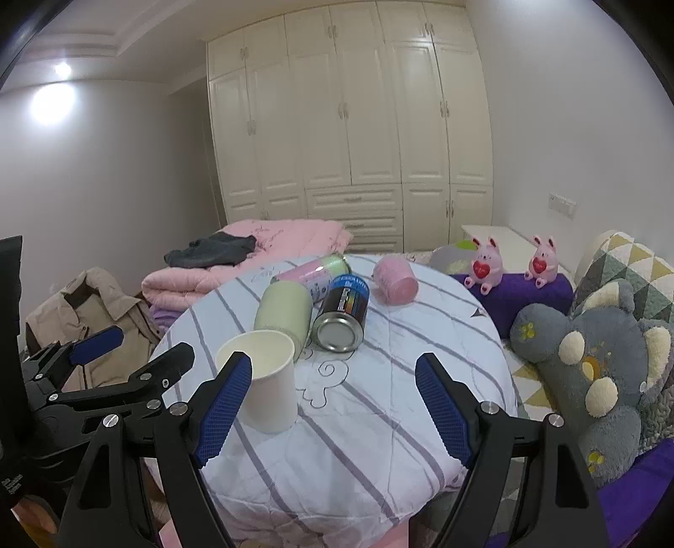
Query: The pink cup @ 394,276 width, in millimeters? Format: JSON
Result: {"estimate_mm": 59}
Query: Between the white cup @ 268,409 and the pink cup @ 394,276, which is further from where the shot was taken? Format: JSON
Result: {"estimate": "pink cup"}
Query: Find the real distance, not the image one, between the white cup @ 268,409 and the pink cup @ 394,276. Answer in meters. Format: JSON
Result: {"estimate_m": 0.274}
